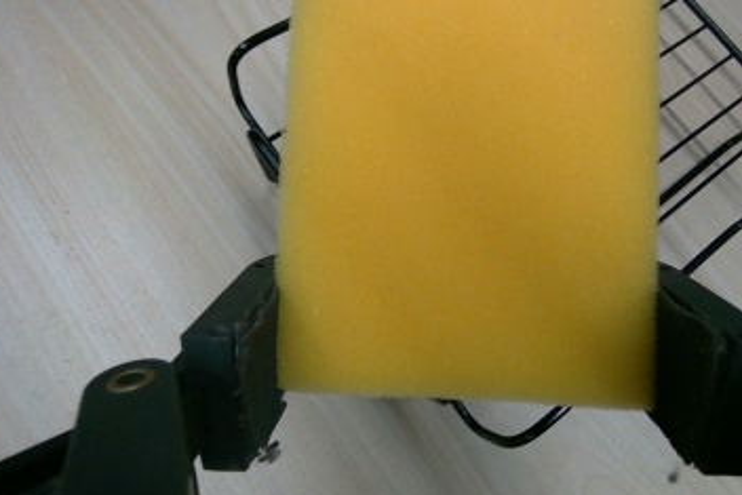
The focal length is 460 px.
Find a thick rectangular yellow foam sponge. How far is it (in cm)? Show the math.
Location: (466, 268)
Edges: (282, 200), (655, 204)
Size in pixels = √((655 − 282)² + (204 − 200)²) = 373 px
Actual size ≈ 6.4 cm
Distance = focal length × actual size / size in pixels = 460 × 6.4 / 373 = 7.9 cm
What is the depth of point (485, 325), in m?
0.08
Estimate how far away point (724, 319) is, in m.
0.07
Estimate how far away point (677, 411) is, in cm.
7.4
